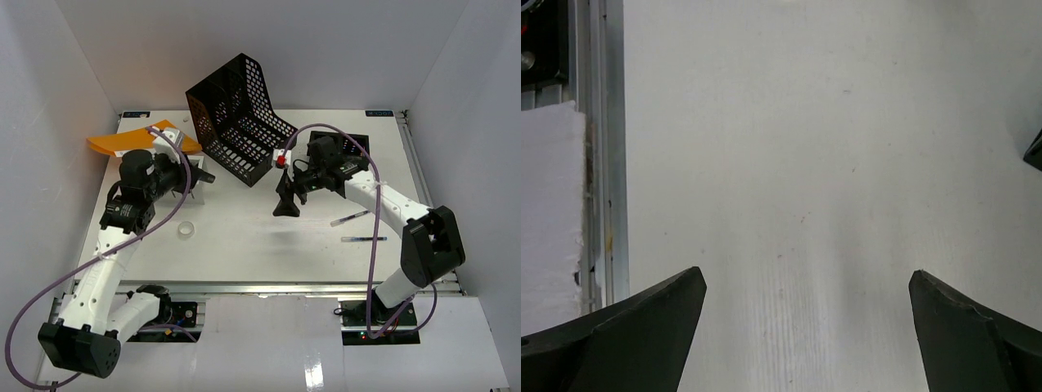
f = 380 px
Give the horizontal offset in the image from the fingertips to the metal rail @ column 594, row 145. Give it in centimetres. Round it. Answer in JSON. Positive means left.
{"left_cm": 21}

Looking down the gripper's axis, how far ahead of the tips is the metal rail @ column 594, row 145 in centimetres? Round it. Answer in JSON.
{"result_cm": 21}

